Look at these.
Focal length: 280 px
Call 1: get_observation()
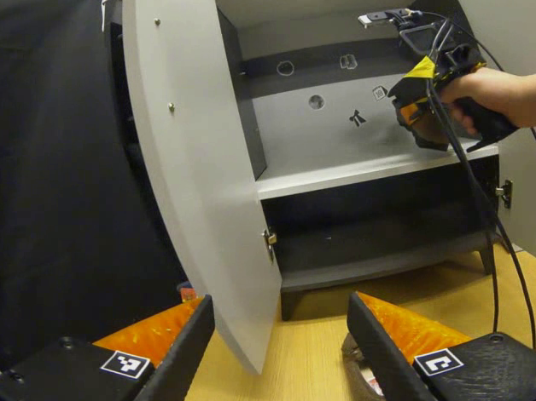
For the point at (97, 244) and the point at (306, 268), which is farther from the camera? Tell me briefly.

The point at (97, 244), by depth.

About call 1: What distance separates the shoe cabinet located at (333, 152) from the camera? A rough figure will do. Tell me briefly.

About 58 cm.

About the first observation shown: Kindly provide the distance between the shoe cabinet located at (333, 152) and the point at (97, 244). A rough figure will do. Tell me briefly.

Just about 70 cm.

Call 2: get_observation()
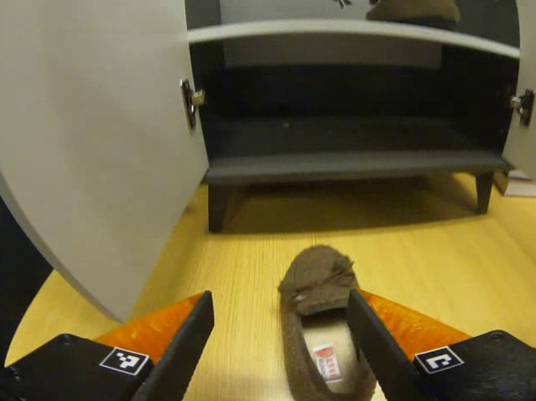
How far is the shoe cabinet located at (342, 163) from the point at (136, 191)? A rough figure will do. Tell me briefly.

That's roughly 22 cm.

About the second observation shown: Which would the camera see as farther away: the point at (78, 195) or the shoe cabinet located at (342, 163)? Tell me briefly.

The farther one is the shoe cabinet located at (342, 163).

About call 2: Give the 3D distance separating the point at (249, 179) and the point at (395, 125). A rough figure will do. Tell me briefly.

25 cm

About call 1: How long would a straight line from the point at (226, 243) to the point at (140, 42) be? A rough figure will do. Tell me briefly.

Looks like 22 cm.

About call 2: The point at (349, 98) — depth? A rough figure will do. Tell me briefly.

Around 42 cm.

